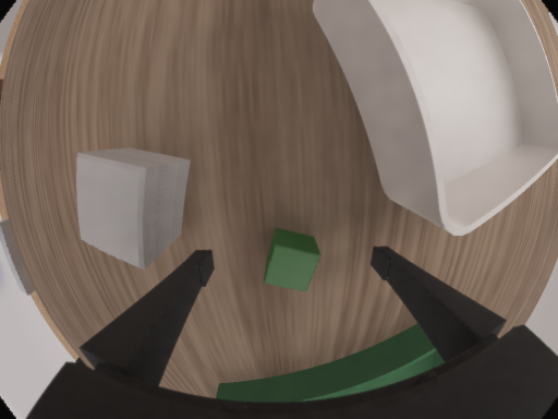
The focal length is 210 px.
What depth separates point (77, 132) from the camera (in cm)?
9.1

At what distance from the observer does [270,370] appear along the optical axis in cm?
14.8

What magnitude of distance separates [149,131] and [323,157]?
0.094m

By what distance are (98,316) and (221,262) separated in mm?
179

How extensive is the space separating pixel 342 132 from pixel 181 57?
0.312 feet

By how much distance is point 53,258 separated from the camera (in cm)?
12.2

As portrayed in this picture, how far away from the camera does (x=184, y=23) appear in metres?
0.076

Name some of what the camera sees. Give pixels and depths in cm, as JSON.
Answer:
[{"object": "block", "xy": [291, 260], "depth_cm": 9.0}, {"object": "cube", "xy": [131, 202], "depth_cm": 6.2}, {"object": "tray", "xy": [343, 372], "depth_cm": 12.9}]

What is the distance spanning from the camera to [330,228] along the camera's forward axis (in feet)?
0.357

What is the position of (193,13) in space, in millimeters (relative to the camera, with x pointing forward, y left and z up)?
(74, 49, 111)

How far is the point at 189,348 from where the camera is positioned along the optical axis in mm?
142

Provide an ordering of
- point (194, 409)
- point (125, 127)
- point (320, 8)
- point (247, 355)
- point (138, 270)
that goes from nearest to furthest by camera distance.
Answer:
point (194, 409)
point (320, 8)
point (125, 127)
point (138, 270)
point (247, 355)

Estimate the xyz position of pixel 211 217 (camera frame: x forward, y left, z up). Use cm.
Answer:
(10.8, 3.6, -0.4)

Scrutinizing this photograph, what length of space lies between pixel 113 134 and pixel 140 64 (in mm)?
45

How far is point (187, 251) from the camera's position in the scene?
114mm

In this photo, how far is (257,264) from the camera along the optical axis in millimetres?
115

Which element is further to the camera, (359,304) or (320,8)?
(359,304)

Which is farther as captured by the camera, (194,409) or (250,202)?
(250,202)
